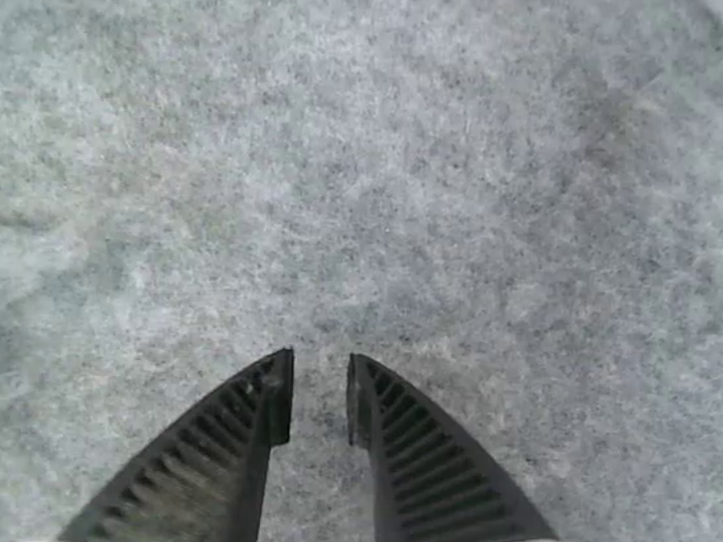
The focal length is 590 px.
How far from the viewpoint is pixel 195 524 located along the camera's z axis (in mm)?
77

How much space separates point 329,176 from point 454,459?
0.073 m

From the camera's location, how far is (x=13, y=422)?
5.15 inches

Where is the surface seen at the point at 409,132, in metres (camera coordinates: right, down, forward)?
(0.012, -0.034, 0.146)

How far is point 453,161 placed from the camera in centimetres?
14.6

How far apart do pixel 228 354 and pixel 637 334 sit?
0.099 m

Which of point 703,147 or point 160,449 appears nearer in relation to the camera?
point 160,449

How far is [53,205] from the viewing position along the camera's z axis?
0.447 ft

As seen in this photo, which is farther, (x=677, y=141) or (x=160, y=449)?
(x=677, y=141)

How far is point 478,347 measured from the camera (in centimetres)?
14.2

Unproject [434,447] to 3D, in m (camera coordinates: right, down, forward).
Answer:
(0.013, 0.031, 0.106)

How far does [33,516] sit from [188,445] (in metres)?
0.063

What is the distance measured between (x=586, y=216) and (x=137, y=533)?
0.120 m

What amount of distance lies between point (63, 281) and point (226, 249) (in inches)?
1.44

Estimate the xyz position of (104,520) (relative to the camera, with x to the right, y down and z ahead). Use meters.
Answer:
(-0.034, 0.033, 0.078)

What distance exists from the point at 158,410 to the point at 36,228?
50 millimetres

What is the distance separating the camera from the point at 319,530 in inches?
5.28

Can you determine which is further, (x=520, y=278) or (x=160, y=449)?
(x=520, y=278)

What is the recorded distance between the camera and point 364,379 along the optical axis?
12.6cm

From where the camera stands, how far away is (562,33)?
5.98 inches

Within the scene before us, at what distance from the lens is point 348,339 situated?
0.456 ft
